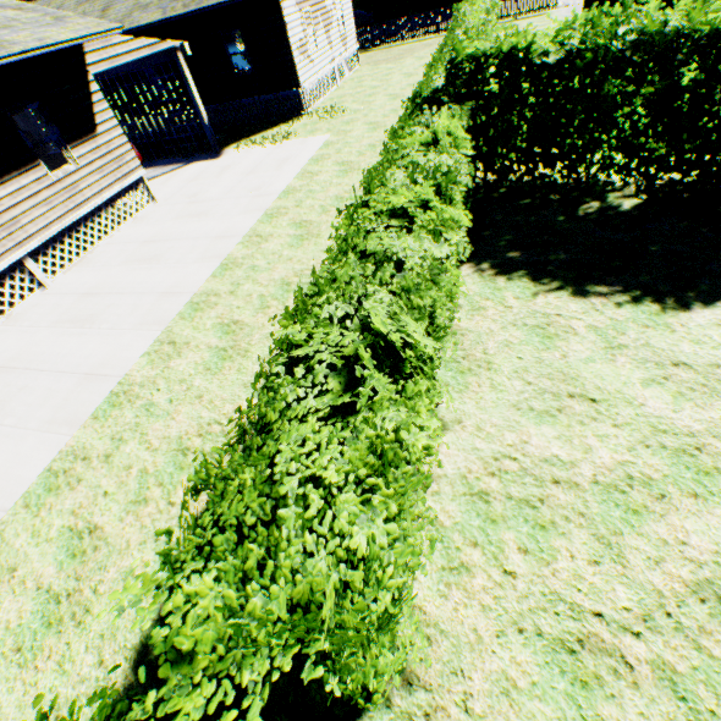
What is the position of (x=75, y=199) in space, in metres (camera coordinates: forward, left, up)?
(10.74, 7.98, 4.50)

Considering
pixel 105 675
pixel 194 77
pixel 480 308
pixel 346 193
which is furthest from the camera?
pixel 194 77

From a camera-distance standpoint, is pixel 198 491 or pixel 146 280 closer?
pixel 198 491

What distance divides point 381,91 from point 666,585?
2154 cm

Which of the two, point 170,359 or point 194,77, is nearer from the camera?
point 170,359

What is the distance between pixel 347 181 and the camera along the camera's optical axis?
11498 mm

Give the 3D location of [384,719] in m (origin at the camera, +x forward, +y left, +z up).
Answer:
(3.19, -0.19, -2.90)

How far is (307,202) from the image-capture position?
36.0 ft

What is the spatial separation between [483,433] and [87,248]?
1276cm

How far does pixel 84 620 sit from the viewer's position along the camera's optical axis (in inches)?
163

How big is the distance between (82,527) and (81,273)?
826cm

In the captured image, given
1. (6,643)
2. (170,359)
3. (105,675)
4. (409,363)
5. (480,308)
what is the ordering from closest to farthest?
(409,363) → (105,675) → (6,643) → (480,308) → (170,359)

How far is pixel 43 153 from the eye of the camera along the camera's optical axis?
13.1 m

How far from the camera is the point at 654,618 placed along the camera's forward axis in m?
3.33

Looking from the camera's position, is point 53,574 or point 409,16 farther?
point 409,16

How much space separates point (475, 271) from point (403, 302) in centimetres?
411

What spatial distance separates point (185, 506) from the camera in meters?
2.44

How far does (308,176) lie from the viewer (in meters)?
12.4

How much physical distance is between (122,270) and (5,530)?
22.9ft

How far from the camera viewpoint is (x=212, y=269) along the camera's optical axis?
921cm

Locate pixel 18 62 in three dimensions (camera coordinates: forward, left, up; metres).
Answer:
(9.29, 8.31, 7.23)

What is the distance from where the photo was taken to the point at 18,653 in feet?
13.2

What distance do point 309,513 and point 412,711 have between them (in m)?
2.38
